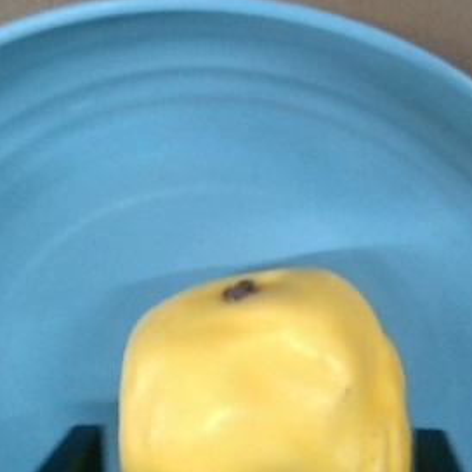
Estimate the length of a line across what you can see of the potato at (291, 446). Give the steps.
Real span ≈ 5.5 cm
Opposite edges: (118, 446), (412, 446)
Apparent span = 412 - 118 = 294 px
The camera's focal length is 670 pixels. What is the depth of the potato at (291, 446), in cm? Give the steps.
Distance from the camera = focal length * real span / apparent span = 670 * 5.5 / 294 = 12.5 cm
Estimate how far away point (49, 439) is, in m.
0.165
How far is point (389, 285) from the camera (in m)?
0.154
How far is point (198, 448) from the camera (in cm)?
11.5
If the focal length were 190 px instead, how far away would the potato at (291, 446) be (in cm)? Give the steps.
Distance from the camera = focal length * real span / apparent span = 190 * 5.5 / 294 = 3.6 cm
